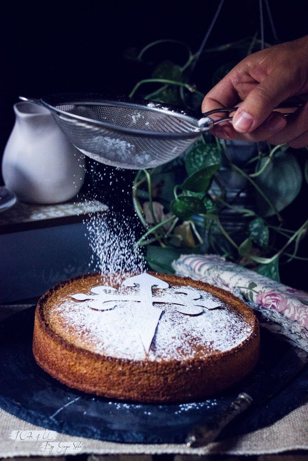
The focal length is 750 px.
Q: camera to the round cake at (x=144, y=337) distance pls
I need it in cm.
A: 64.5 centimeters or so.
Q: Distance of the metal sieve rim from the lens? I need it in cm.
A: Somewhere near 76.1 centimeters.
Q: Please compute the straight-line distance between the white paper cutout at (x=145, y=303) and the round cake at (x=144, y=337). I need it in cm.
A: 6.2 centimeters or so.
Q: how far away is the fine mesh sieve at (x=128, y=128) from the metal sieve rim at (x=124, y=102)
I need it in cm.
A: The distance is about 9.4 centimeters.
